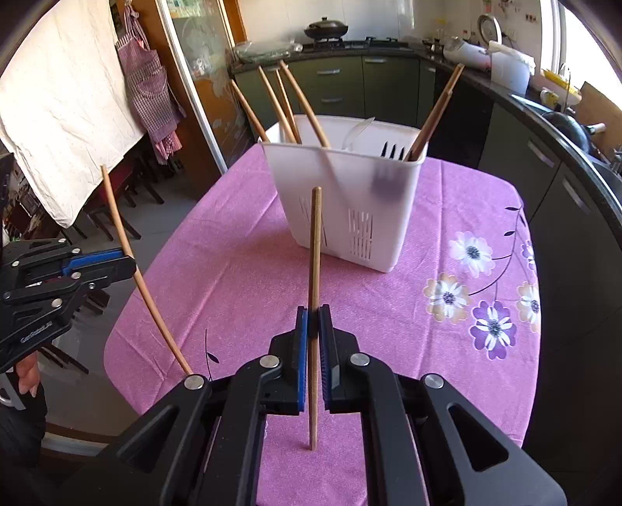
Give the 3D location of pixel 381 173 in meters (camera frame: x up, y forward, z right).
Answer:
(0.061, 0.164, 0.054)

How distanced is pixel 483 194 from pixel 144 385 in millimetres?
606

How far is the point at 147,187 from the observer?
1.620 metres

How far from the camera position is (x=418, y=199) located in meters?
0.341

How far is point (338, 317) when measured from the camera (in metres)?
0.257

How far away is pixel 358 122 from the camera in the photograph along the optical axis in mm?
195

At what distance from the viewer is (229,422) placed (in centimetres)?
4.6

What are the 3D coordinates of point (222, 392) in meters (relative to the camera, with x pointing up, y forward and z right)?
(-0.043, 0.065, -0.028)

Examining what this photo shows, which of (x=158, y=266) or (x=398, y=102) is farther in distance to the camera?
(x=398, y=102)

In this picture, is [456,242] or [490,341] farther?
[456,242]

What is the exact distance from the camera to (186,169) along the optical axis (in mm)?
1347

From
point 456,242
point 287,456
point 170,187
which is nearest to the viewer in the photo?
point 287,456

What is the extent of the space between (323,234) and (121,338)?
345 mm

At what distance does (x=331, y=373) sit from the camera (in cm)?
7.0

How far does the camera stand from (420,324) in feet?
0.771

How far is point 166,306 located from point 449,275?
15.10 inches

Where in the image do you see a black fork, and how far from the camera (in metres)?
(393, 150), 0.195 metres

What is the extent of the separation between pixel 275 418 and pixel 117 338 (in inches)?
11.15
